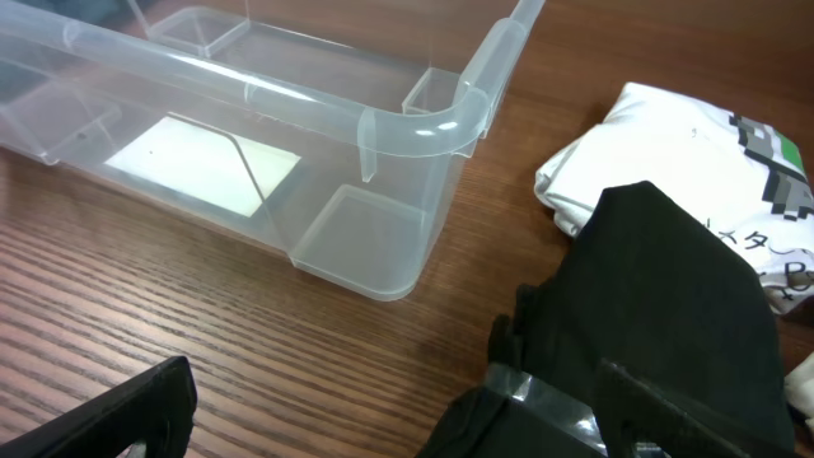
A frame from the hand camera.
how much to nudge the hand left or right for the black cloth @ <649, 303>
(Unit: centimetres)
right: 11.2
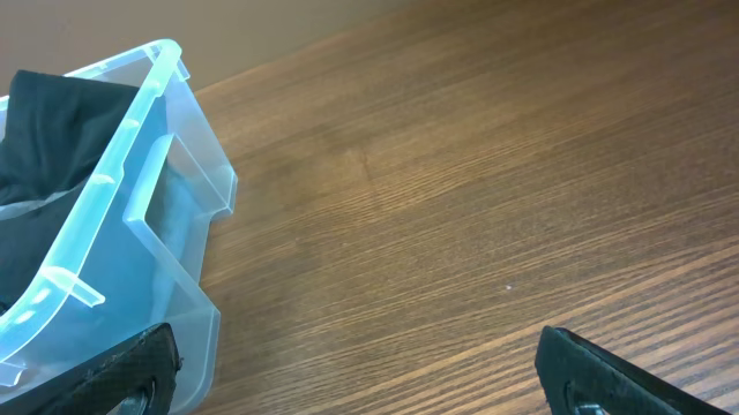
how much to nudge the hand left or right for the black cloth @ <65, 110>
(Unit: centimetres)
left: 20.8
